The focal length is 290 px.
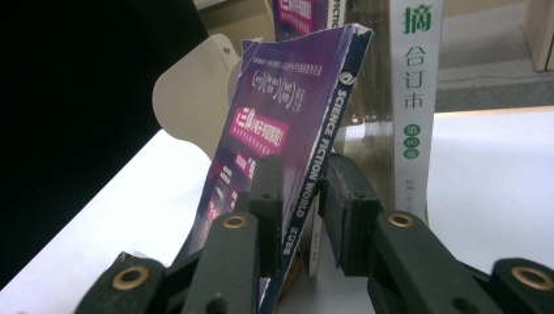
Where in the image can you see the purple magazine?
[288,131]

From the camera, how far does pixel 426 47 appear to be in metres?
0.10

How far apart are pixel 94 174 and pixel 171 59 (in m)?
0.67

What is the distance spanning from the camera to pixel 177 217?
391 mm

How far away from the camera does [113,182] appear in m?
0.53

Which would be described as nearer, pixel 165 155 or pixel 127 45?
pixel 165 155

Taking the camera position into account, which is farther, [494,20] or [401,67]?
[494,20]

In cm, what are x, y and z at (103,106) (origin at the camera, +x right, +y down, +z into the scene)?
(-76.4, -22.5, 124.7)

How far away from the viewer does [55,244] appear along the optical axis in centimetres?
45.0

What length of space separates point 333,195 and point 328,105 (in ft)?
0.09

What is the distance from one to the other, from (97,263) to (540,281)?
454 mm

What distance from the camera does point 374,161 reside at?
1.015ft

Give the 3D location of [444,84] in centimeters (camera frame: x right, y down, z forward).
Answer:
(86.8, -37.8, 145.9)

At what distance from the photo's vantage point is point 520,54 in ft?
4.65

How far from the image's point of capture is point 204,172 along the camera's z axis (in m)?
0.45

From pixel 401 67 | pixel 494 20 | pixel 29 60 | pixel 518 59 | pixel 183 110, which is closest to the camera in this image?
pixel 401 67

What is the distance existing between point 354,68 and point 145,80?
154.6cm

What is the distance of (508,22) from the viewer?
165.3 cm
